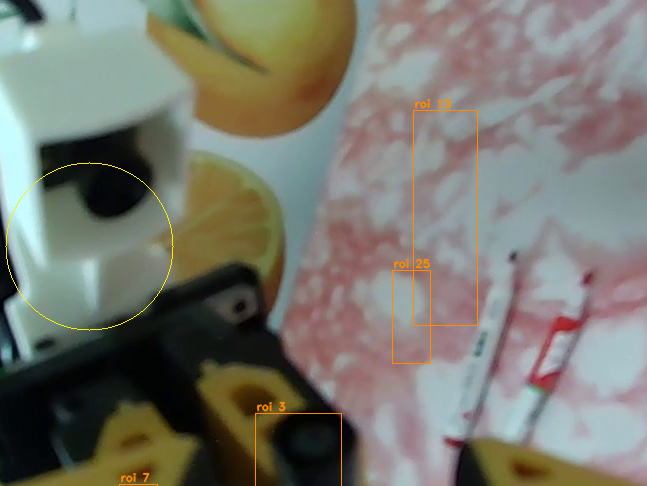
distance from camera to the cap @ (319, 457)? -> 0.095 meters
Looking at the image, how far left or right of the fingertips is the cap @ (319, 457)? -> Left by 0.005 meters
